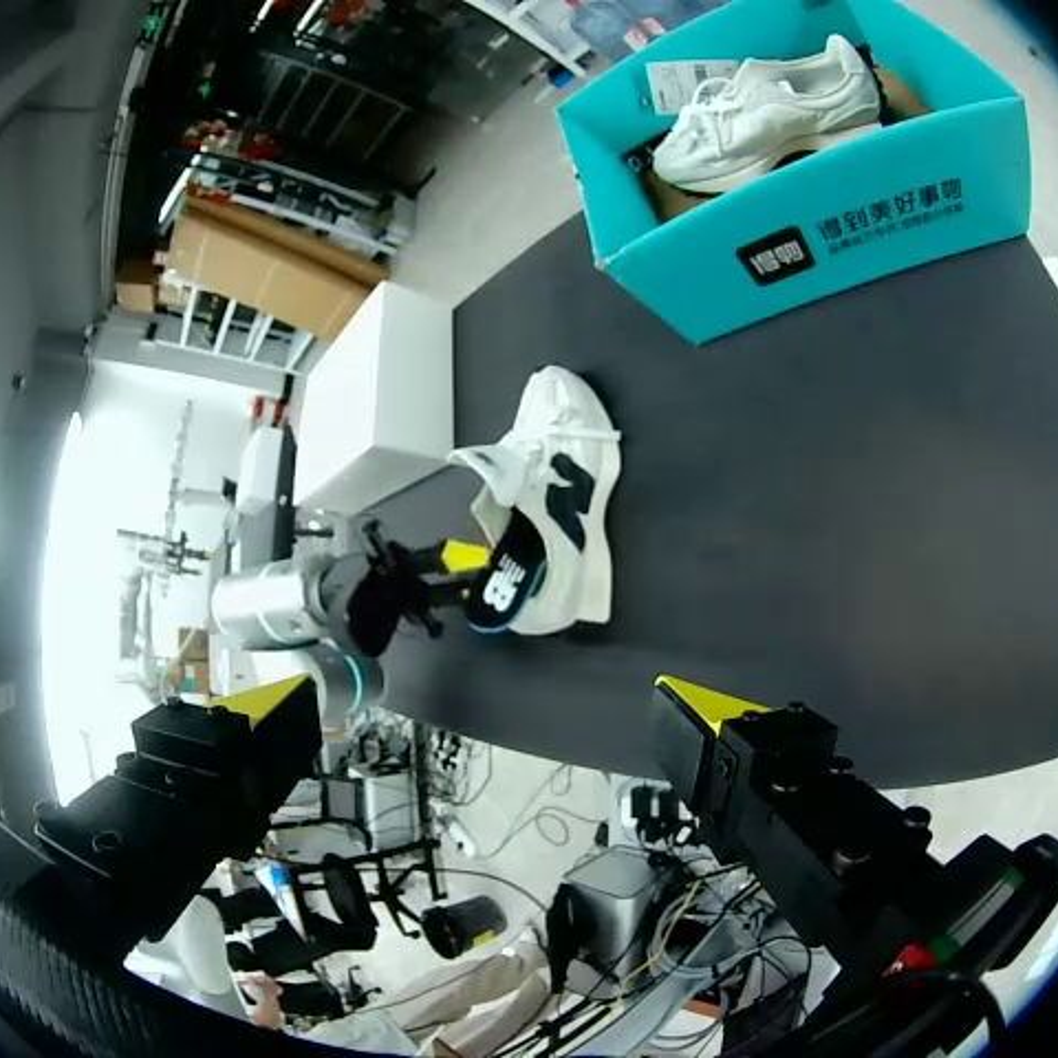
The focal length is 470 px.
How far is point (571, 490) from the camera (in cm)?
44.5
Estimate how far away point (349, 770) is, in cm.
192.7
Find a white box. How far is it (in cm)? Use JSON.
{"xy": [380, 417], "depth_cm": 63.2}
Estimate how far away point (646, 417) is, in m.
0.447
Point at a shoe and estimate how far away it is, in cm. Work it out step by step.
Location: (552, 472)
Endpoints: (471, 509), (612, 493)
Size in pixels = sqrt((612 - 471)^2 + (509 - 493)^2) = 142 px
True size: about 14.2 cm
Depth = focal length * true size / size in pixels = 470 * 14.2 / 142 = 47.0 cm
